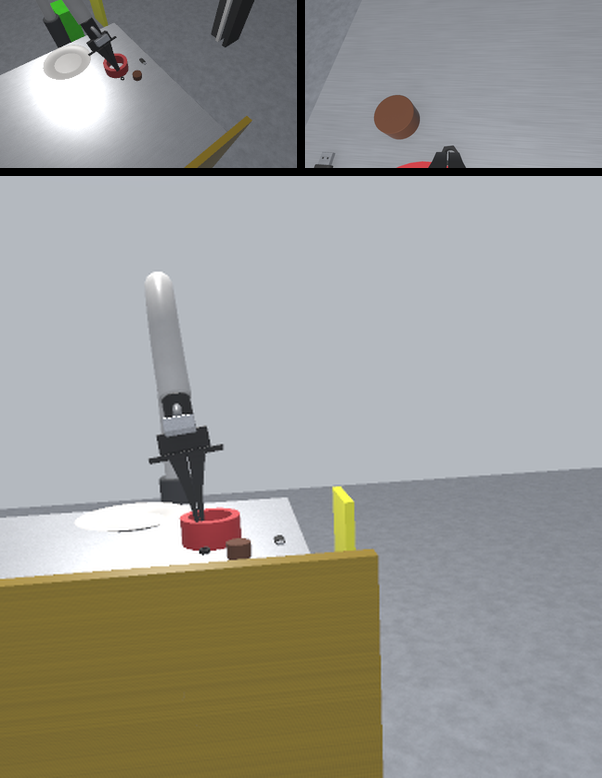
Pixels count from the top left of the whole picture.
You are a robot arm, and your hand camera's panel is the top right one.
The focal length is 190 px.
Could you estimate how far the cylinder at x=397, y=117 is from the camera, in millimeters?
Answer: 186 millimeters.
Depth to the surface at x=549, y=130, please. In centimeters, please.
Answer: 19 centimeters.
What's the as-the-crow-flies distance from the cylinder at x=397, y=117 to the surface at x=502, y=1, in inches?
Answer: 9 inches.
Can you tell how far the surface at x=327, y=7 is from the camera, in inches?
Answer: 70 inches.
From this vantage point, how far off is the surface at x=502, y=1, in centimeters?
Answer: 29 centimeters.
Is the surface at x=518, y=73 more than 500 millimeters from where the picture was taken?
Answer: No.
